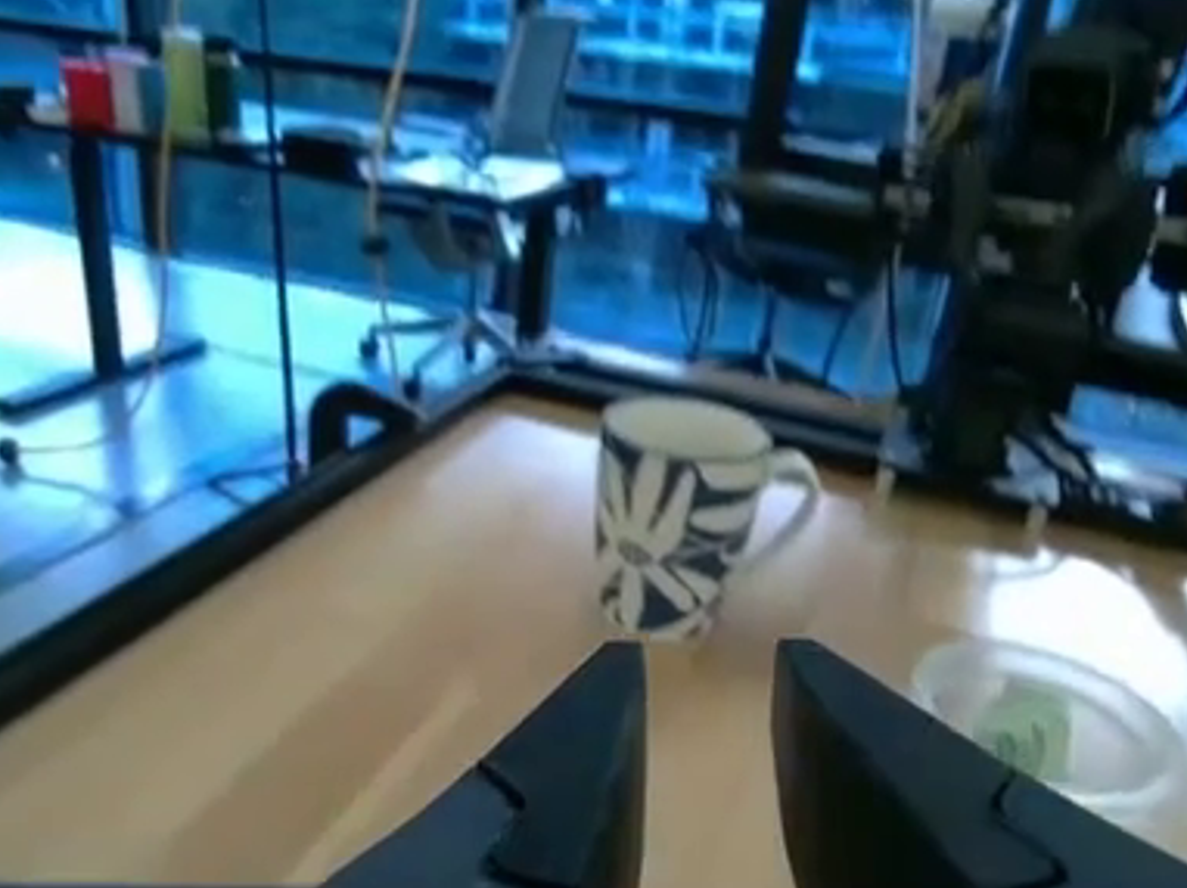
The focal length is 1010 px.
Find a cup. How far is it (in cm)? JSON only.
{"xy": [694, 461], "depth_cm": 47.3}
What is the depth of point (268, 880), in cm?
36.4
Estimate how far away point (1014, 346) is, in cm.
67.3
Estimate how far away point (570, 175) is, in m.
2.25
